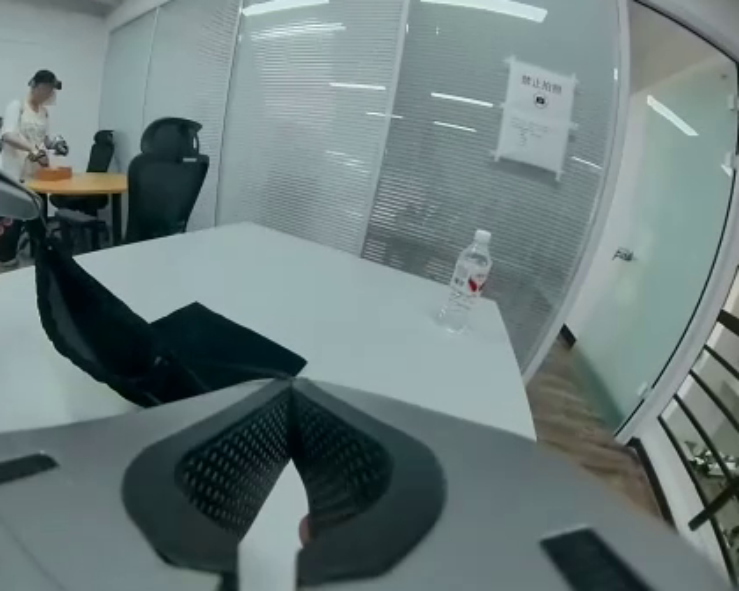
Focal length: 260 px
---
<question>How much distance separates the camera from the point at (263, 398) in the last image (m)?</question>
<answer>The distance between the lens and the point at (263, 398) in the last image is 0.09 m.</answer>
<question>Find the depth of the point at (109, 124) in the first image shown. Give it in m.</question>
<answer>Measured from the camera, the point at (109, 124) in the first image shown is 1.56 m away.</answer>
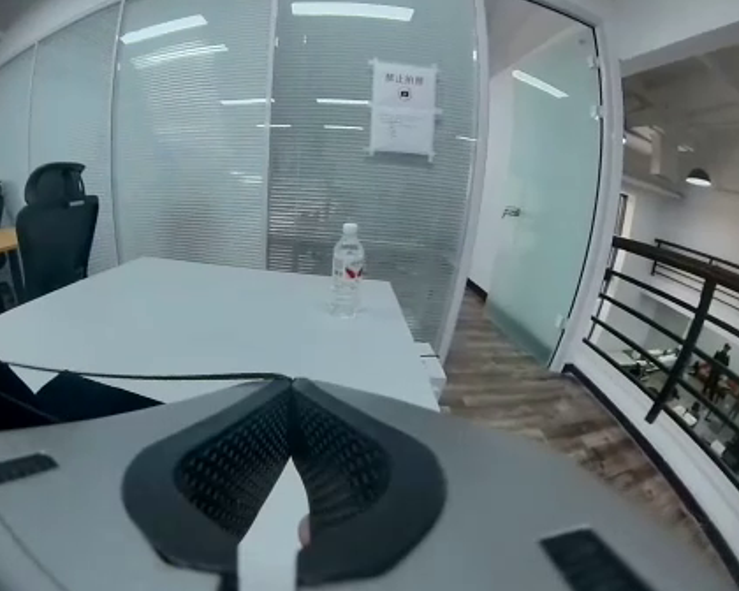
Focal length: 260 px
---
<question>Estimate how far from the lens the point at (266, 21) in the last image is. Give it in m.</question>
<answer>The point at (266, 21) in the last image lies at roughly 0.86 m from the camera.</answer>
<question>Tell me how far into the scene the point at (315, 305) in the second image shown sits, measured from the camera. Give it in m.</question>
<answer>The camera is separated from the point at (315, 305) in the second image shown by 0.70 m.</answer>
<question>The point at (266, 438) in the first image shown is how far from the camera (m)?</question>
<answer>The photo places the point at (266, 438) in the first image shown at a depth of 0.09 m.</answer>
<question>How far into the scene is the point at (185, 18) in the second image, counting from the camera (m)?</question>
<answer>The point at (185, 18) in the second image sits 0.76 m from the camera.</answer>
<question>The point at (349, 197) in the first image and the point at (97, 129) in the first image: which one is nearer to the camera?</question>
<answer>Out of the point at (349, 197) in the first image and the point at (97, 129) in the first image, closest to the camera is the point at (349, 197) in the first image.</answer>
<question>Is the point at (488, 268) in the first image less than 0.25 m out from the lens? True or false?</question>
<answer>false</answer>
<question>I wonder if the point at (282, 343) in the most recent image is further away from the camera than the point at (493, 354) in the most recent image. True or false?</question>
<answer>false</answer>
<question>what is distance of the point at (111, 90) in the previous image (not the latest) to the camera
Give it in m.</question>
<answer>The point at (111, 90) in the previous image (not the latest) is at a depth of 1.40 m.</answer>
